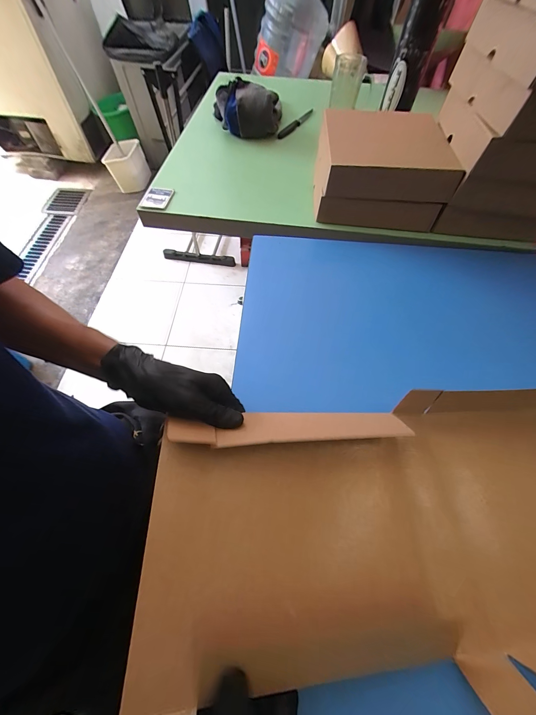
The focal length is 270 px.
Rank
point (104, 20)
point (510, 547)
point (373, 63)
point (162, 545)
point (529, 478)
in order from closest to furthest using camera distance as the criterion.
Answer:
point (162, 545) < point (510, 547) < point (529, 478) < point (373, 63) < point (104, 20)

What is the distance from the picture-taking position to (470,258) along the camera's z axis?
1.674ft

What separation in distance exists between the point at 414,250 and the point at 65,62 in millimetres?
2153

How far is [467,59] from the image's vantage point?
436 mm

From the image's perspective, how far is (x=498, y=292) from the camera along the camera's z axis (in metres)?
0.509

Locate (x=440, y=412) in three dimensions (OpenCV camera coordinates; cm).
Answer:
(22.3, 7.1, 34.7)

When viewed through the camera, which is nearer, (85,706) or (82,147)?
(85,706)

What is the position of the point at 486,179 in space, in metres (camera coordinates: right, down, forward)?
(0.357, -0.291, 0.438)

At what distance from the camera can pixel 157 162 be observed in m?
1.745

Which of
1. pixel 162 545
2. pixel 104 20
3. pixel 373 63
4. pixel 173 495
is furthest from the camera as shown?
pixel 104 20

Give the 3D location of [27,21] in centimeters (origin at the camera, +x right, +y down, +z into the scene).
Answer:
(-118.1, -164.6, 131.3)

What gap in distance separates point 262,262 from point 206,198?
886 mm

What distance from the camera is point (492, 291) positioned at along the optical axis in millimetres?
512

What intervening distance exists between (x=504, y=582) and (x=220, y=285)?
140.9cm

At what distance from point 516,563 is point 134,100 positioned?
2.307 meters

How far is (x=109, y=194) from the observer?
1.819 m

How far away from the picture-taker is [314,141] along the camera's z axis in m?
0.655

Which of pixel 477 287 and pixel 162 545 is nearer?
pixel 162 545

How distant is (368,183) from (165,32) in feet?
6.369

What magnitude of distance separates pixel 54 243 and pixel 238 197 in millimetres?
1382

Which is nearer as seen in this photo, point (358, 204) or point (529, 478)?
point (529, 478)

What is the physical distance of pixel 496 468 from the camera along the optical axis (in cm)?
32.9

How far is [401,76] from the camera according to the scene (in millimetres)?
635
